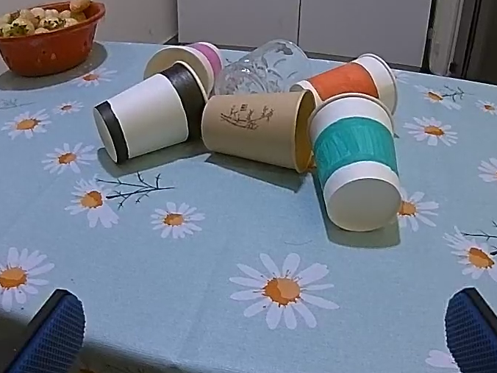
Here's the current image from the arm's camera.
Q: If this photo were printed as a transparency, would the teal-banded cup near (350, 129) appear on the left or right when viewed face-down?
A: Left.
Q: After a horizontal flip of the picture, which one should I tell a viewer is the rightmost, the brown cup near (265, 129) or the teal-banded cup near (350, 129)?
A: The brown cup.
